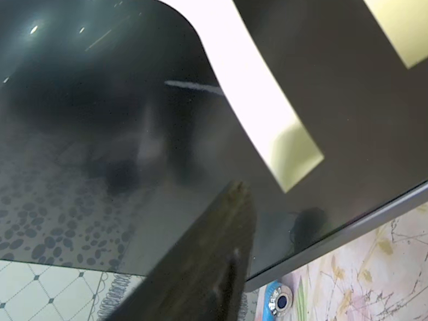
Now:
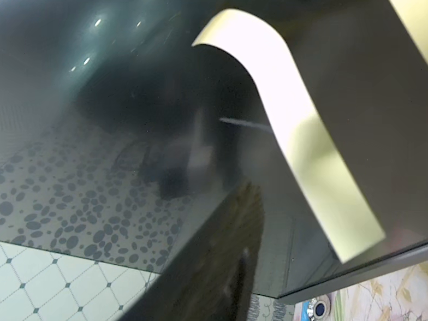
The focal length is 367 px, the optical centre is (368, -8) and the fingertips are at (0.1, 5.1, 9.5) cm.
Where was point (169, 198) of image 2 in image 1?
[118, 199]
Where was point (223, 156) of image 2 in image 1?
[177, 148]
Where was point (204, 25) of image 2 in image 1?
out of view
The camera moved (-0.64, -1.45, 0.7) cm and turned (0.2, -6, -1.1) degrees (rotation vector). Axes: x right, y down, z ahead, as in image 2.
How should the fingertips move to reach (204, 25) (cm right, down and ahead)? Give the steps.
Match in image 1: out of view, so can't triangulate
Depth ≈ 10.9 cm
Right of the camera = (x − centre x) × depth ÷ focal length = (204 − 368) × 10.9 ÷ 367 = -4.9 cm
Down from the camera = (y − centre y) × depth ÷ focal length = (25 − (-8)) × 10.9 ÷ 367 = 1.0 cm
Offset = (right, down, depth) − fingertips = (-4.9, 1.0, 10.9) − (0.1, 5.1, 9.5) = (-5.0, -4.1, 1.4) cm
Is that point where the fingertips would close? no
